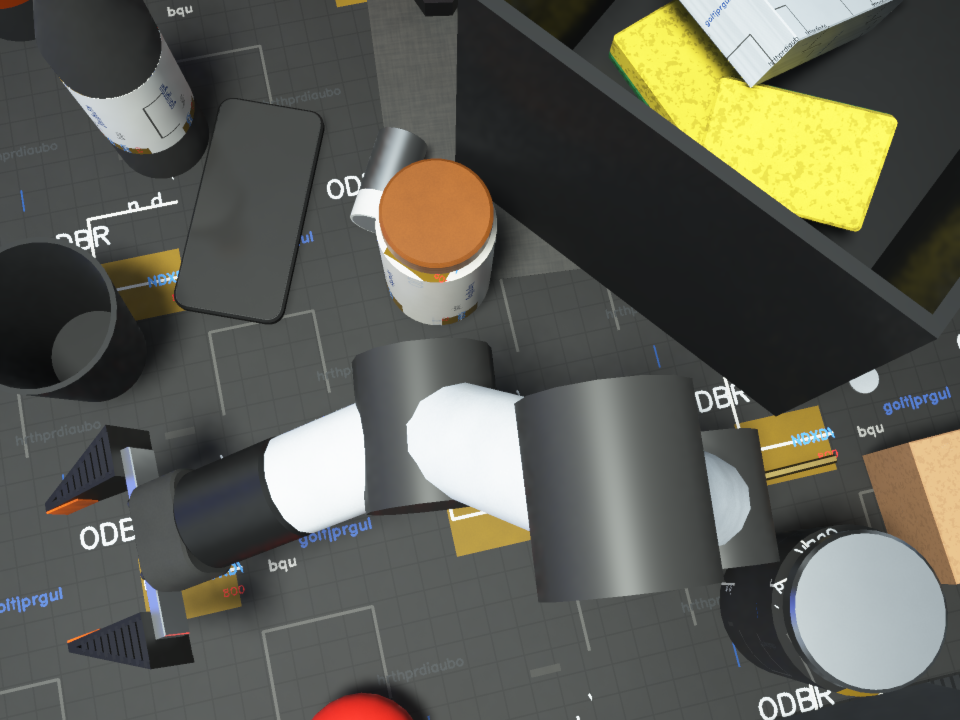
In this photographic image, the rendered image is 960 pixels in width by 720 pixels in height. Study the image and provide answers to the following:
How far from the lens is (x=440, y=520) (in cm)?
63.1

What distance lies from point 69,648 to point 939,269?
0.451m

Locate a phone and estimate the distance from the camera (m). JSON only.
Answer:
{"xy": [250, 211], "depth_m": 0.659}

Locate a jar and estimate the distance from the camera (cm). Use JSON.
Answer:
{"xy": [436, 240], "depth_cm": 53.9}

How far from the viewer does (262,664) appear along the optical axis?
61.1 cm

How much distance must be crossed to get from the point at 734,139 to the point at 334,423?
1.066 feet

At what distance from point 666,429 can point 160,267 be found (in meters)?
0.437

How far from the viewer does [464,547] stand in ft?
2.062

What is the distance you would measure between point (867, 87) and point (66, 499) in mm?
563

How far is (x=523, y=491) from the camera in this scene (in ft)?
1.134

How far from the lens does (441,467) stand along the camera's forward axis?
39.0 centimetres

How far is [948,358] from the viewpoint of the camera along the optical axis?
66.2 centimetres

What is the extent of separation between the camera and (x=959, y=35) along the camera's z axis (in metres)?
0.706

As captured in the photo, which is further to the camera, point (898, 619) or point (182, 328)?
point (182, 328)

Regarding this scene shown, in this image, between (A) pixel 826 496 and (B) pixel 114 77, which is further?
(A) pixel 826 496

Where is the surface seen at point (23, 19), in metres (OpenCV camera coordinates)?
(-0.295, -0.220, 0.664)

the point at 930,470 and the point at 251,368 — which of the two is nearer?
the point at 930,470

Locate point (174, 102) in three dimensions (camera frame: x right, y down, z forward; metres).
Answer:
(-0.179, -0.151, 0.602)

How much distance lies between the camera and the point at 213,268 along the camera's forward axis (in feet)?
2.136
